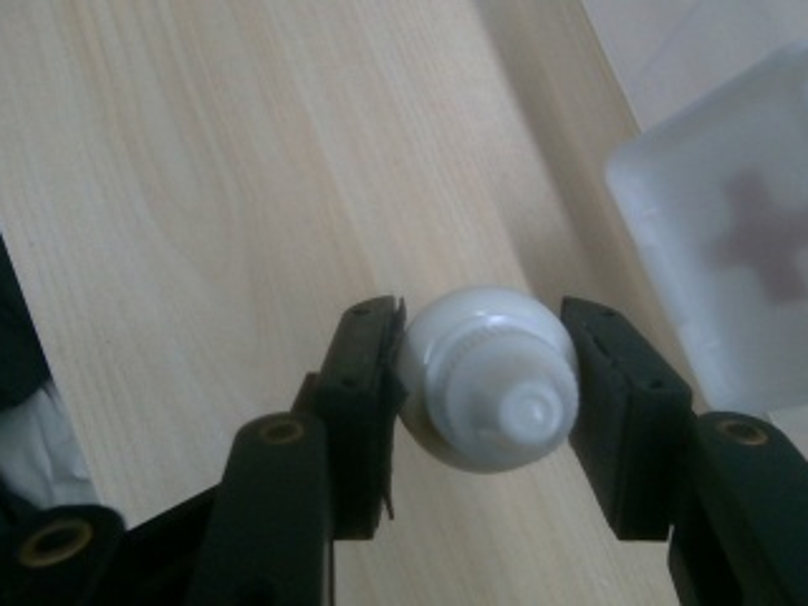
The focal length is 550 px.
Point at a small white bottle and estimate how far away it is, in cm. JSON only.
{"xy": [488, 367], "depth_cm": 7.8}
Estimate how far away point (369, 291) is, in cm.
18.1
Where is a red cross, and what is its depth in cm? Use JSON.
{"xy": [766, 238], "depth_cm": 11.9}
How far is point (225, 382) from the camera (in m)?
0.179
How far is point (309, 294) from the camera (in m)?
0.181
